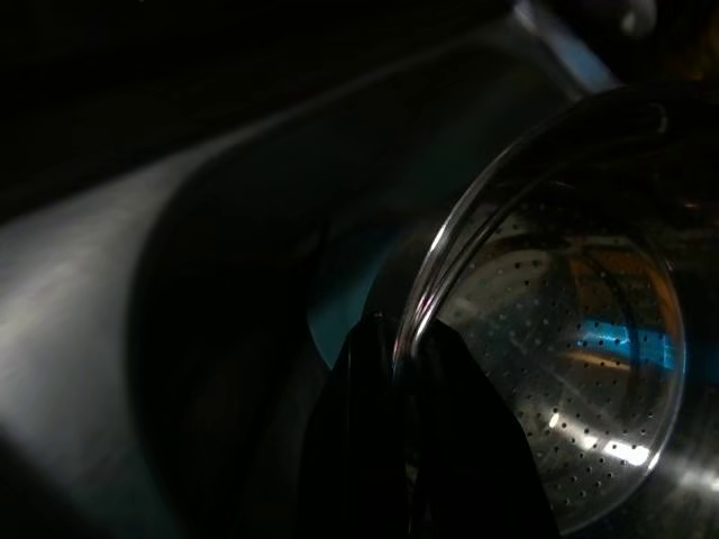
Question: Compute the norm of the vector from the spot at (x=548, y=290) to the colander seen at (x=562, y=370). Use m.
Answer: 0.030 meters

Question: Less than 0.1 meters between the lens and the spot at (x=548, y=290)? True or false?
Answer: False

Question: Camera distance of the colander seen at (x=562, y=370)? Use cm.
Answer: 16.1 centimeters

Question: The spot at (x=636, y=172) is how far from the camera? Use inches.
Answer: 5.2 inches

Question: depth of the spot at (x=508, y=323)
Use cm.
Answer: 15.6 centimeters

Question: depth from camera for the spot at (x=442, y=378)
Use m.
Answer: 0.081 meters

